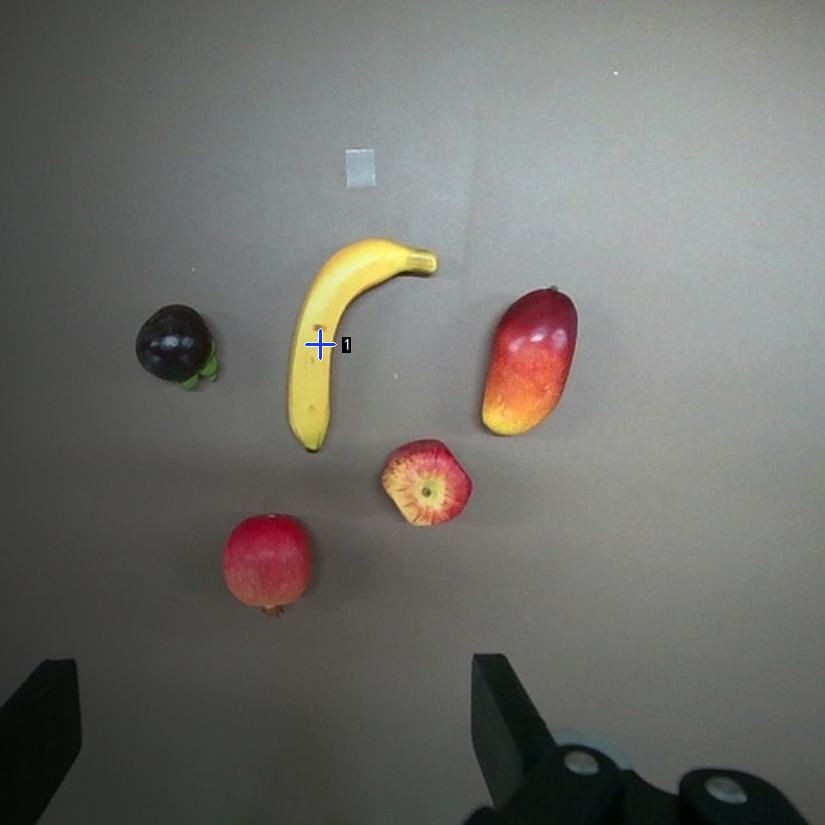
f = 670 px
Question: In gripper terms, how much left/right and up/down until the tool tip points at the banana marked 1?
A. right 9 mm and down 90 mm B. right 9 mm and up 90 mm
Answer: B

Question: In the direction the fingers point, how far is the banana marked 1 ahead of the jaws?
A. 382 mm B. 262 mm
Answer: A

